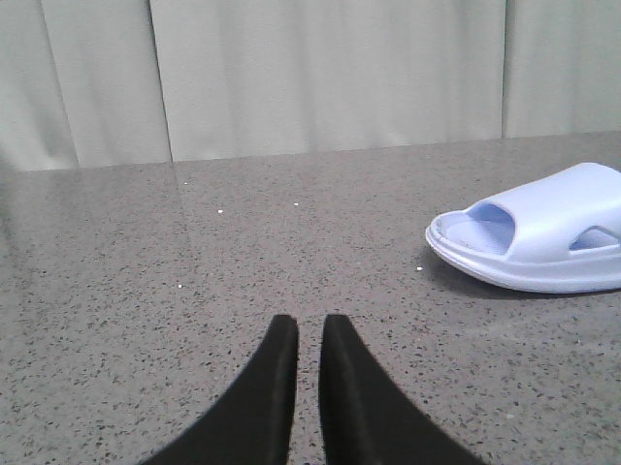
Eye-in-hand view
Measured only along the gripper's pointing direction, how far away from the fingertips is the slipper seen at (546, 234), in mm?
161
do i go right to grab the slipper seen at (546, 234)?
Yes
